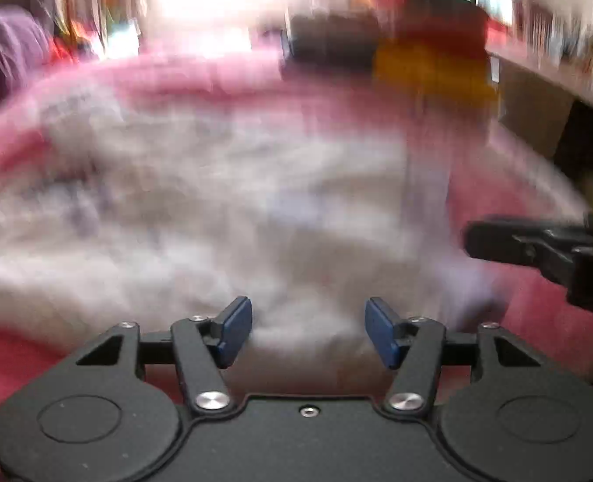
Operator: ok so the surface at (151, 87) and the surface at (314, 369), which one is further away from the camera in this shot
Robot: the surface at (151, 87)
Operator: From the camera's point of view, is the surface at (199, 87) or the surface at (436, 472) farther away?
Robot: the surface at (199, 87)
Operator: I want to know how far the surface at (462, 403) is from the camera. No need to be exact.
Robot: 2 in
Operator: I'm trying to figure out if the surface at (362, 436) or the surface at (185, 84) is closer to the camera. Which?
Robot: the surface at (362, 436)
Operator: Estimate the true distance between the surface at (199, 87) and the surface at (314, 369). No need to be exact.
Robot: 18 in
